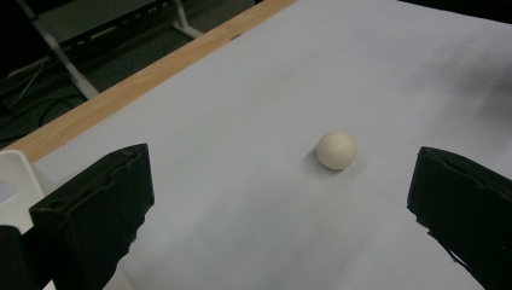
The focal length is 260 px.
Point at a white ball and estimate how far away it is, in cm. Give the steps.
Position in the image: (336, 150)
Edges: (316, 151), (355, 151)
Size in the image = 355 - 316 = 39 px
Actual size ≈ 3.8 cm
Distance from the camera = focal length × actual size / size in the image = 260 × 3.8 / 39 = 25.3 cm
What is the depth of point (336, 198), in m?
0.262
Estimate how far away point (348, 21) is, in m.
0.480
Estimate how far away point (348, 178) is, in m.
0.275
